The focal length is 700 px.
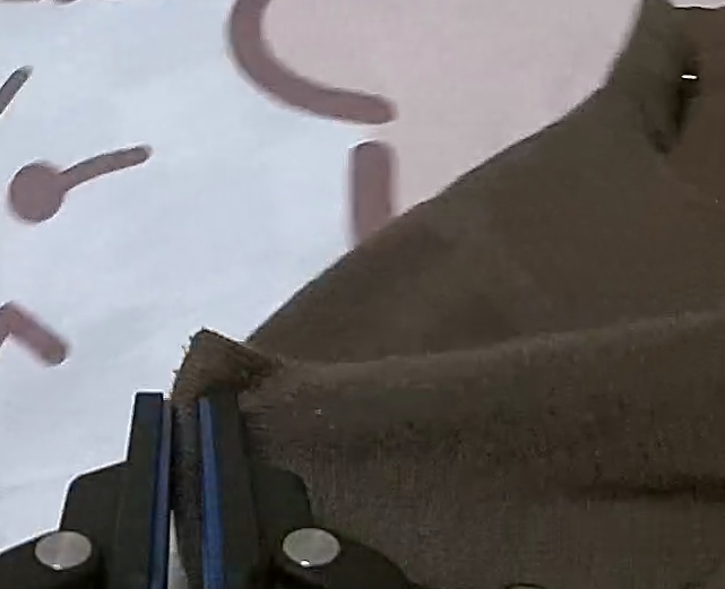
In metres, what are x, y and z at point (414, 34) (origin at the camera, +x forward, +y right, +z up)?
(0.205, 0.019, 0.079)

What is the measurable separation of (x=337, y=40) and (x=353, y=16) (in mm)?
13

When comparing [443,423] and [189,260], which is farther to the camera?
[189,260]

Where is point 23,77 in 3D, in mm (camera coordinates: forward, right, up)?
(196, -108, 70)

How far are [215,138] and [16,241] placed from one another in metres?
0.06

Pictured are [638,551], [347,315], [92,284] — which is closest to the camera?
[638,551]

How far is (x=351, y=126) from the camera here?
18.7 cm

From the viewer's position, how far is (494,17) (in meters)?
0.21

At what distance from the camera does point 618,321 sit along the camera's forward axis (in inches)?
5.72

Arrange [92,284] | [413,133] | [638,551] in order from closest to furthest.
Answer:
[638,551], [92,284], [413,133]

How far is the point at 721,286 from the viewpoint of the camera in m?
0.16

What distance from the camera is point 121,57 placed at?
200 mm

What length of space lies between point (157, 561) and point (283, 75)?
0.15 metres

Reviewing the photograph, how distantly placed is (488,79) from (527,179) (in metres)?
0.05

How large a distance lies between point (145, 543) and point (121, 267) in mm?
99

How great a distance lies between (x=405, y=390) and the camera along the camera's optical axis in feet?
0.40

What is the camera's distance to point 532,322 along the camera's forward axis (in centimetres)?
14.2

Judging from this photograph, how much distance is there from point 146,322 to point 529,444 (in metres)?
0.09

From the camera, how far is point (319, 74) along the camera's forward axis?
0.644 feet

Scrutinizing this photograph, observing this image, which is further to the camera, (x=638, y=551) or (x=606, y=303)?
(x=606, y=303)

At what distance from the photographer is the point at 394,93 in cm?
19.3

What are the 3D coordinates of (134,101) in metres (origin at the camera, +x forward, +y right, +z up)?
(0.191, -0.066, 0.057)

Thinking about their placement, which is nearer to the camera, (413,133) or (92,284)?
(92,284)
